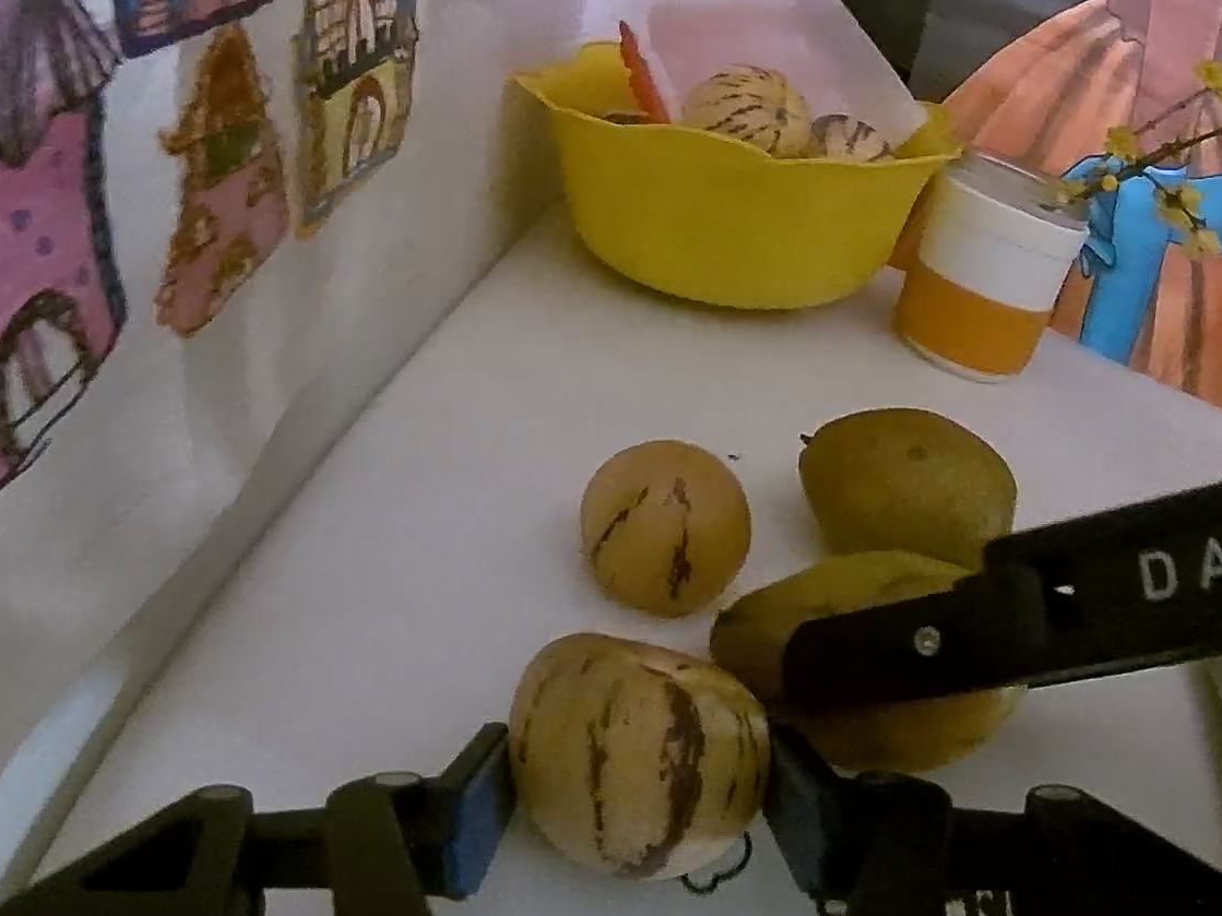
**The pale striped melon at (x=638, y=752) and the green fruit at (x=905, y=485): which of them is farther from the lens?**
the green fruit

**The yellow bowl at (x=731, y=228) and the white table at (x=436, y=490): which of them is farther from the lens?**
the yellow bowl

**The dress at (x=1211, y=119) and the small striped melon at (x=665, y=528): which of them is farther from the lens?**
the dress

